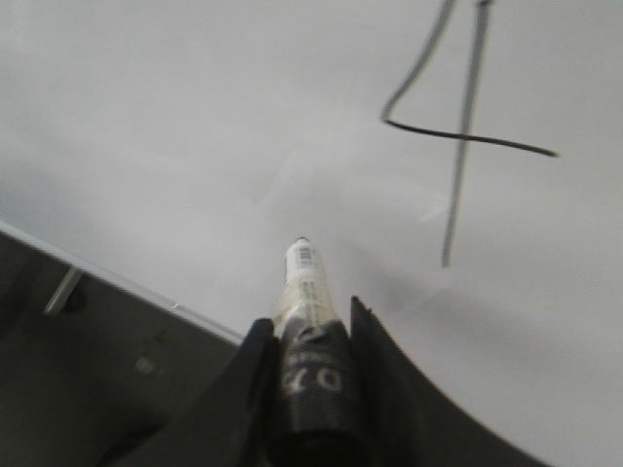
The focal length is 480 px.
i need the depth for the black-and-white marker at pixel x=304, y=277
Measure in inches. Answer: 5.4 in
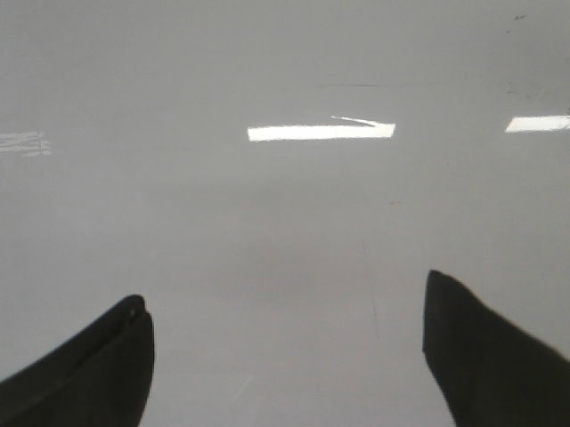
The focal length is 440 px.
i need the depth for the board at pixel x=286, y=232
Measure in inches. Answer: 14.7 in
